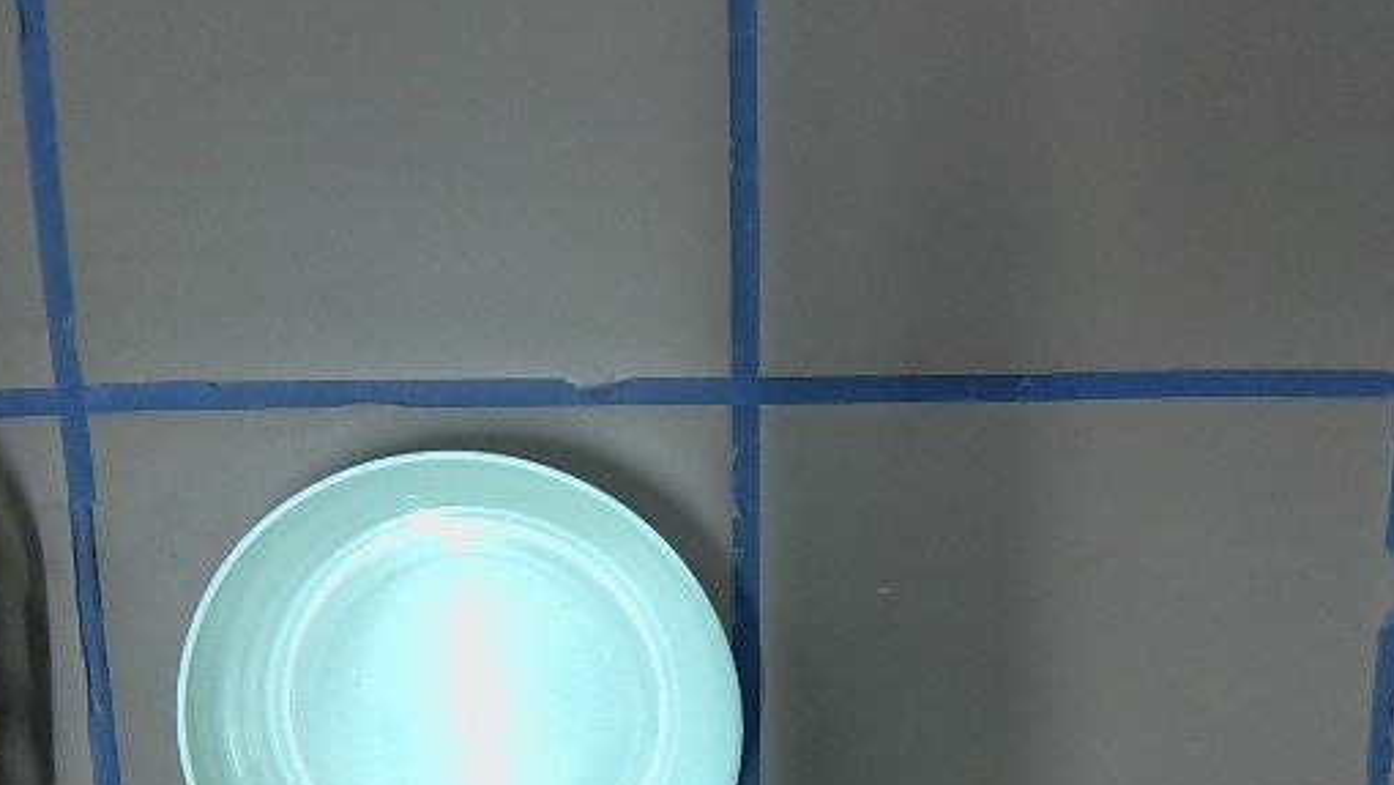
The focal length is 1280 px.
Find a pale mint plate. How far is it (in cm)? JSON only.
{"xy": [446, 630], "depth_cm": 46.1}
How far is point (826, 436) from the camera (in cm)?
45.7
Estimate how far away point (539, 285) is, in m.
0.446
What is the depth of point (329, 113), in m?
0.436
